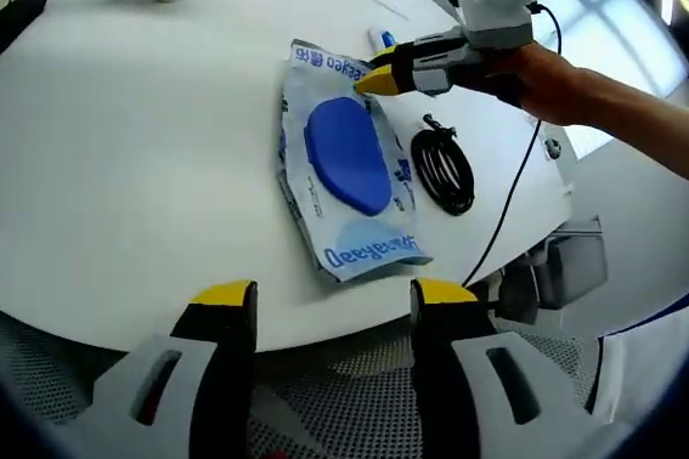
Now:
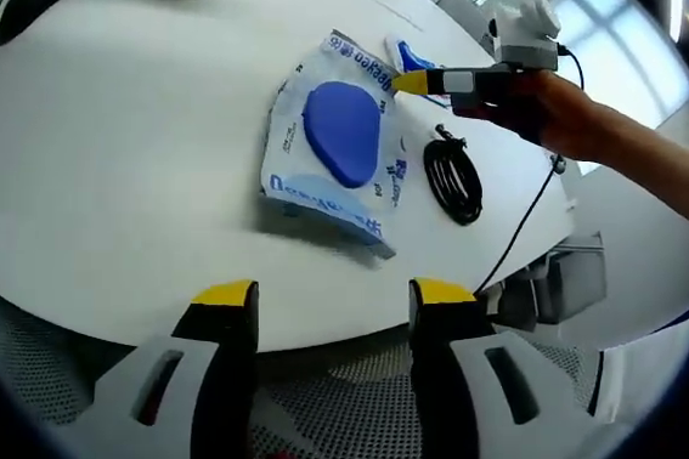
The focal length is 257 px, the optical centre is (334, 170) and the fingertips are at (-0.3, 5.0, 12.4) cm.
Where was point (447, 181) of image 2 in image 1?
[437, 172]
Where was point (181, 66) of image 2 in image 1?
[161, 70]
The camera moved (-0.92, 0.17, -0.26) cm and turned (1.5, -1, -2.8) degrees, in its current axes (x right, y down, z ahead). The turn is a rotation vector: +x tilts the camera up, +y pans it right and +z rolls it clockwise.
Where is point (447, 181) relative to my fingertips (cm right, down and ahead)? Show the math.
Match in image 1: (437, 172)
Lens distortion: small
With the camera's turn undone = (437, 172) rotated by (-1.5, 1, 2.8) degrees = (442, 184)
Disparity in x = 442 - 447 = -5 px, too small to triangulate
Depth: about 27.1 cm
Right of the camera: about 12.8 cm
Down from the camera: about 1.3 cm
From the fingertips = (right, down, depth) - fingertips = (12.8, 1.3, 27.1) - (-0.3, 5.0, 12.4) = (13.1, -3.7, 14.7) cm
Between the fingers? no
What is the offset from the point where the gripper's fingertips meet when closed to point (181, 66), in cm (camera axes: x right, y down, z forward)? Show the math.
Match in image 1: (161, 70)
Lens distortion: too large to triangulate
Depth: about 16.0 cm
Right of the camera: about -11.8 cm
Down from the camera: about -8.0 cm
From the fingertips = (right, down, depth) - fingertips = (-11.8, -8.0, 16.0) - (-0.3, 5.0, 12.4) = (-11.5, -13.0, 3.6) cm
Between the fingers? no
